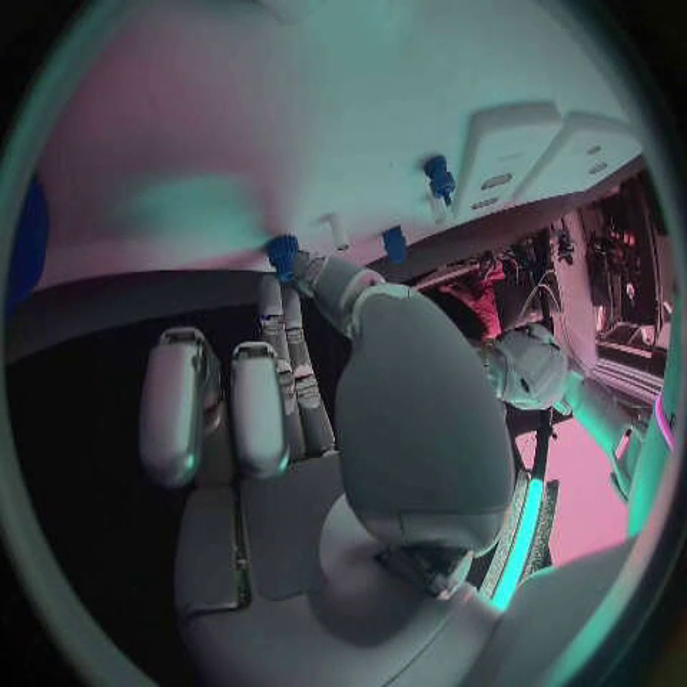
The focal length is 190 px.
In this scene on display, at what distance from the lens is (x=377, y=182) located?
95mm

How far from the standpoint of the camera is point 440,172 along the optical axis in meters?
0.084

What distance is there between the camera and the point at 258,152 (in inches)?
2.13

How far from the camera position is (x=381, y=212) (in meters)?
0.133

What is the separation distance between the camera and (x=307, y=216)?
110 mm

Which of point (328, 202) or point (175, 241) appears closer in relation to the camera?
point (175, 241)

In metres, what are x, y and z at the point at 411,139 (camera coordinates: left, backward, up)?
(-0.033, -0.065, 0.074)

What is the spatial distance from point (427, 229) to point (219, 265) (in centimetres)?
21.2

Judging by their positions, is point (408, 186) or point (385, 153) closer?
point (385, 153)

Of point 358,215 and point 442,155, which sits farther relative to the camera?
point 358,215

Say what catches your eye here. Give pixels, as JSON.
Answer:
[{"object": "board", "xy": [285, 113]}]

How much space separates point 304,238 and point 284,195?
5.3cm

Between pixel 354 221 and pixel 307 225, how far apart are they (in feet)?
0.124

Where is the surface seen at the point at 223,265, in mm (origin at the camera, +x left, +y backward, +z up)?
(84, -125, 46)

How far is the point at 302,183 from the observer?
0.080 meters

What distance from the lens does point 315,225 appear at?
0.124 metres

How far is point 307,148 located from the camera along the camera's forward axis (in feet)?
0.198
